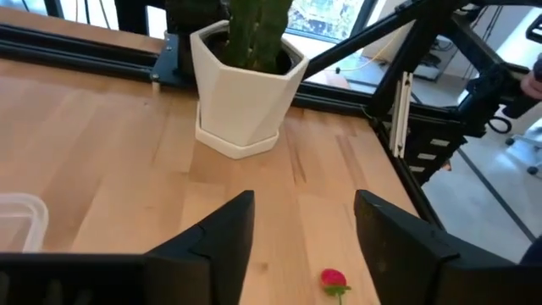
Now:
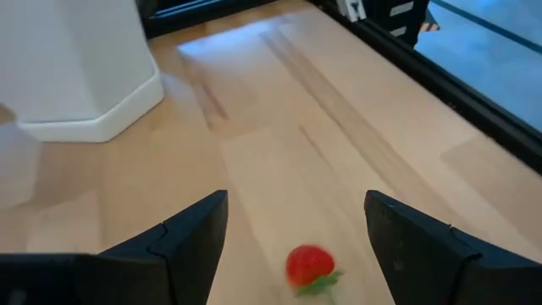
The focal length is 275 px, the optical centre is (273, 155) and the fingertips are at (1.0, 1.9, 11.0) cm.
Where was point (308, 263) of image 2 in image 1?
[333, 278]
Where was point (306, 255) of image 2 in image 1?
[330, 273]
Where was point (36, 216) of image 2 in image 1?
[191, 184]
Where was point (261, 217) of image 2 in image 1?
[312, 247]
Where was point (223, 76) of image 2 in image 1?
[308, 153]
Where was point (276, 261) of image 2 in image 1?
[315, 274]
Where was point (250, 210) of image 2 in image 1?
[307, 241]
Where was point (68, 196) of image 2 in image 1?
[209, 181]
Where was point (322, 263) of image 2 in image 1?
[340, 280]
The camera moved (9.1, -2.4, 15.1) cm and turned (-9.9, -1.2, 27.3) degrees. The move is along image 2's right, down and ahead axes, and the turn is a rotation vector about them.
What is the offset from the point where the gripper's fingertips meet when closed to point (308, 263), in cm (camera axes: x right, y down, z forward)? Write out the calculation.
Match in image 1: (333, 278)
Lens distortion: small
Without the rotation = (333, 278) rotated by (9.9, 1.2, -27.3) degrees = (373, 187)
Parallax in y = 187 − 263 = -76 px
Pixels from centre = 187 − 155 = 32 px
Depth = (focal length × move down − pixels from centre × move ahead) ÷ parallax = (275 × (-2.4) − 32 × 15.1) ÷ (-76) = (-660 − 483.2) ÷ (-76) = -1143.2 ÷ (-76) = 15.0 cm
Right of the camera = (x − centre x) × depth ÷ focal length = (308 − 273) × 15.0 ÷ 275 = 1.9 cm
Down from the camera = (y − centre y) × depth ÷ focal length = (263 − 155) × 15.0 ÷ 275 = 5.9 cm
Offset = (right, down, depth) − fingertips = (1.9, 5.9, 15.0) − (1.0, 1.9, 11.0) = (0.9, 4.0, 4.0) cm
Between the fingers? no
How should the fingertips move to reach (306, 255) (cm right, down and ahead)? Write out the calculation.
Match in image 1: (330, 273)
Lens distortion: small
Without the rotation = (330, 273) rotated by (9.9, 1.2, -27.3) degrees = (368, 184)
Parallax in y = 184 − 255 = -71 px
Pixels from centre = 184 − 155 = 29 px
Depth = (focal length × move down − pixels from centre × move ahead) ÷ parallax = (275 × (-2.4) − 29 × 15.1) ÷ (-71) = (-660 − 437.9) ÷ (-71) = -1097.9 ÷ (-71) = 15.5 cm
Right of the camera = (x − centre x) × depth ÷ focal length = (306 − 273) × 15.5 ÷ 275 = 1.9 cm
Down from the camera = (y − centre y) × depth ÷ focal length = (255 − 155) × 15.5 ÷ 275 = 5.6 cm
Offset = (right, down, depth) − fingertips = (1.9, 5.6, 15.5) − (1.0, 1.9, 11.0) = (0.9, 3.7, 4.5) cm
Between the fingers? no
